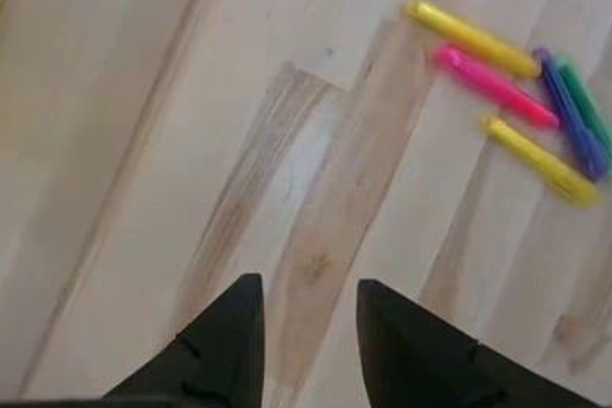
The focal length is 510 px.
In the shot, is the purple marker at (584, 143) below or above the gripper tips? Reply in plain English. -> In the shot, the purple marker at (584, 143) is above the gripper tips.
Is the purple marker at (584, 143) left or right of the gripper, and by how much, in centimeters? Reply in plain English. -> Centering the tool tip on the purple marker at (584, 143) calls for a sideways translation of 17.5 cm right.
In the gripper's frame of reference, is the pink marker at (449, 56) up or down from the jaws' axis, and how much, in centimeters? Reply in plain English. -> The TCP, moving up or down in the gripper's own frame to center on the pink marker at (449, 56), needs to go 3.9 cm up.
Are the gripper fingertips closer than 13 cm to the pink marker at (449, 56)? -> no
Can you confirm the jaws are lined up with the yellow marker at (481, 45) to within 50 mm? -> no
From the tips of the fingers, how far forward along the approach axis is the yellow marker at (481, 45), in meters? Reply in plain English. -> The forward offset of the yellow marker at (481, 45) from the gripper's fingertips along the gripper's axis is 0.211 m.
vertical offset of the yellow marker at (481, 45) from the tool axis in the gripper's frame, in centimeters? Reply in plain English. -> The up/down offset of the yellow marker at (481, 45) from the tool axis, in the gripper's own frame, is 4.5 cm up.
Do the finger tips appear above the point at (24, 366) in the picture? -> Yes.
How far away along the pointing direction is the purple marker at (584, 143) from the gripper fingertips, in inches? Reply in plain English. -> To be level with the purple marker at (584, 143), the gripper must still advance 7.9 in.
